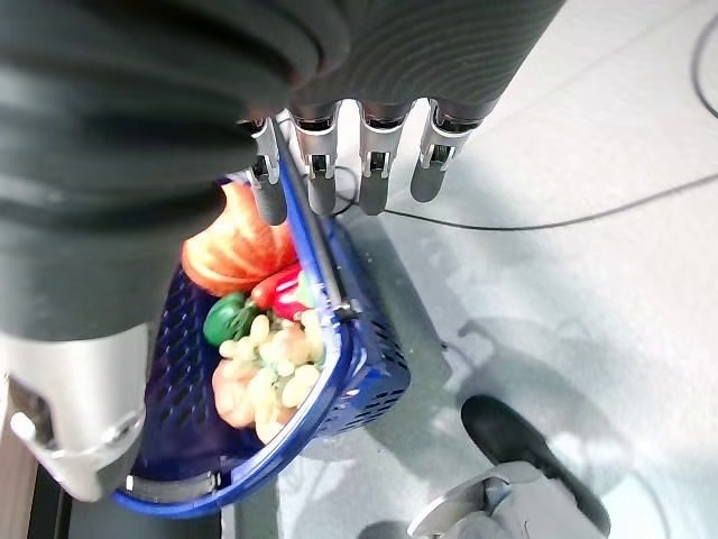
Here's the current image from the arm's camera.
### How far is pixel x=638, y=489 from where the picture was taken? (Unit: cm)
About 45.3 centimeters

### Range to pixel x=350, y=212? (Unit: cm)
About 80.1 centimeters

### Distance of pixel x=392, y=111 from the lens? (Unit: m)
About 0.122 meters

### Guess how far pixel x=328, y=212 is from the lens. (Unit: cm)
About 18.7 centimeters

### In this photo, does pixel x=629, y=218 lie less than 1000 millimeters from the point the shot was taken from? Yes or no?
Yes

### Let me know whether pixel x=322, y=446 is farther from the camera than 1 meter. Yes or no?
No

